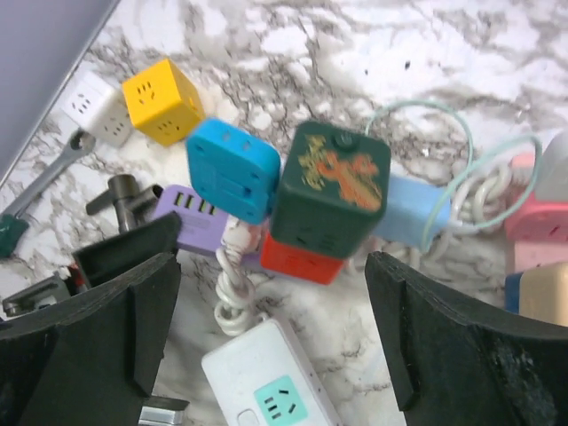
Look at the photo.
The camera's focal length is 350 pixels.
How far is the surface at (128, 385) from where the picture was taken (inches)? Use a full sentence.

The surface at (128, 385) appears at a camera distance of 4.0 inches.

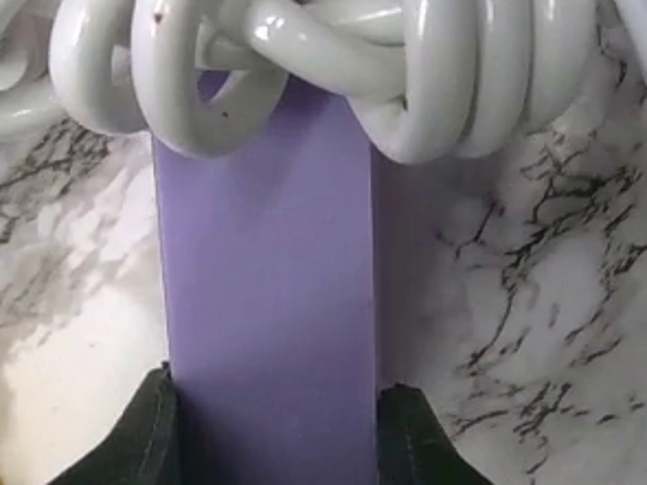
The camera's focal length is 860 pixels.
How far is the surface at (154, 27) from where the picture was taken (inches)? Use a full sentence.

The surface at (154, 27) appears at a camera distance of 3.5 inches.

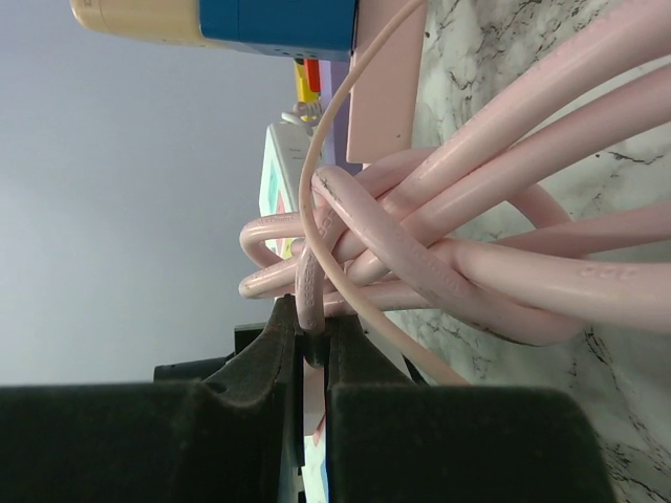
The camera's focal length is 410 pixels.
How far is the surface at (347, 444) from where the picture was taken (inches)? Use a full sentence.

The surface at (347, 444) appears at a camera distance of 1.2 inches.

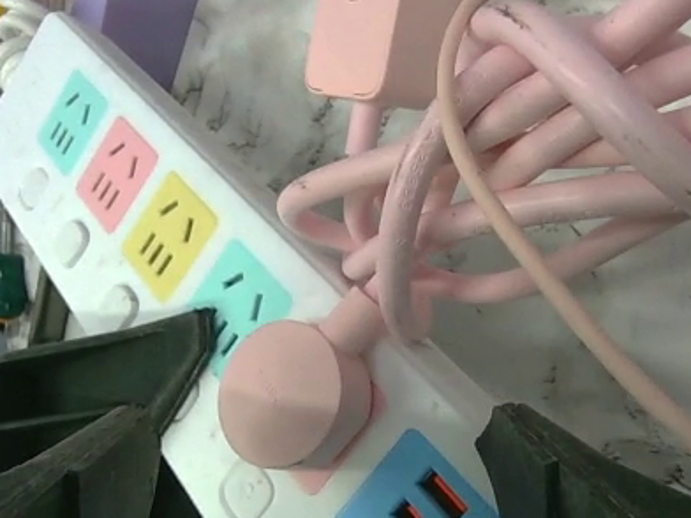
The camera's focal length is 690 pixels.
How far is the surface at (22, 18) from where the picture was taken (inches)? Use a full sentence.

The surface at (22, 18) appears at a camera distance of 13.6 inches.

